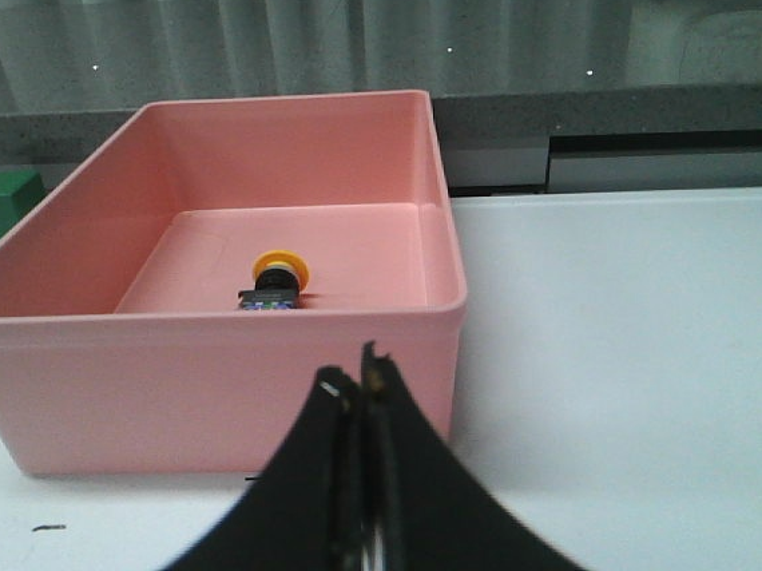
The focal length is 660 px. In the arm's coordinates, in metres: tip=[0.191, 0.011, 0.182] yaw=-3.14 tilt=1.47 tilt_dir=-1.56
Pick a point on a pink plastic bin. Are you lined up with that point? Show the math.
Pink plastic bin: at (211, 392)
Spot straight below the gripper: below the picture
Error right in the picture ≈ -0.077 m
Error up in the picture ≈ 0.150 m
Picture right, in the arm's axes = (cos(yaw), sin(yaw)) = (cos(-3.14), sin(-3.14)) = (-1.000, -0.002)
Picture up, in the arm's axes = (-sin(yaw), cos(yaw)) = (0.002, -1.000)
Move = error right × picture right + error up × picture up = -0.077 × (-1.000, -0.002) + 0.150 × (0.002, -1.000) = (0.077, -0.150) m
Goal = tip + move = (0.191, 0.011) + (0.077, -0.150) = (0.268, -0.139) m
Length of the move = √(0.077² + (-0.150)²) = 0.169 m
Lined up (within 0.02 m)? 0.169 ≥ 0.02, so no
